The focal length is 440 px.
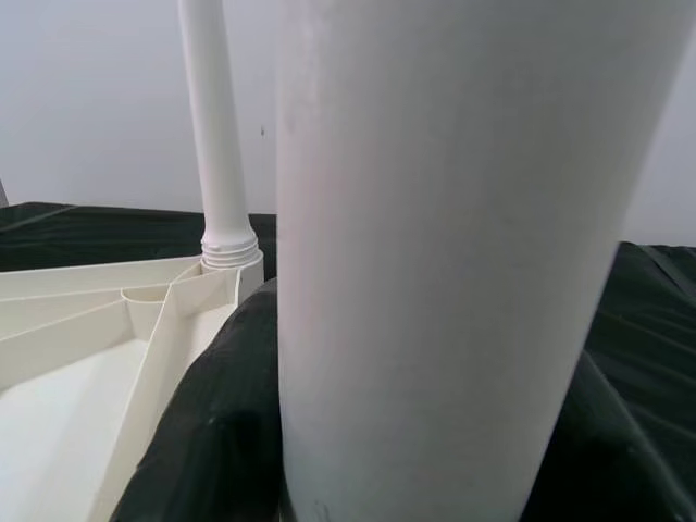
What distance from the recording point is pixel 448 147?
44 millimetres

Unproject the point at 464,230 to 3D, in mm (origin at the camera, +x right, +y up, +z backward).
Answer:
(13, 3, -46)

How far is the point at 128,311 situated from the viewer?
0.34 meters

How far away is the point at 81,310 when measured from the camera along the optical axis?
1.097 feet

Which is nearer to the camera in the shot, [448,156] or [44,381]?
[448,156]

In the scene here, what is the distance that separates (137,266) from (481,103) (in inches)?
15.37

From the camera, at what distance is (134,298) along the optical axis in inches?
13.64

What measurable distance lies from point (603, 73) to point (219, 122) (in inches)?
13.77

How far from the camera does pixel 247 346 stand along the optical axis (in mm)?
63

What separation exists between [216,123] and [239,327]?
1.068 ft

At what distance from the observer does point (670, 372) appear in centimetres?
38.6

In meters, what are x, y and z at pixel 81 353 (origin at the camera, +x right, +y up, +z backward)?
(-0.200, -0.074, -0.332)

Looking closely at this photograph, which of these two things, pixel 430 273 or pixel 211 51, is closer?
pixel 430 273

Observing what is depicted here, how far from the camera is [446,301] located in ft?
0.16

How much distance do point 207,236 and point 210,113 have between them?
0.10m

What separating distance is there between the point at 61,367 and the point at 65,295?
0.05 meters

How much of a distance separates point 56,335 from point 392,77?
353mm

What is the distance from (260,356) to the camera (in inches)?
2.44

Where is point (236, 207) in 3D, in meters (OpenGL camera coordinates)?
(-0.093, 0.043, -0.379)

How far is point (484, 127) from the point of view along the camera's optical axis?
4.3 cm
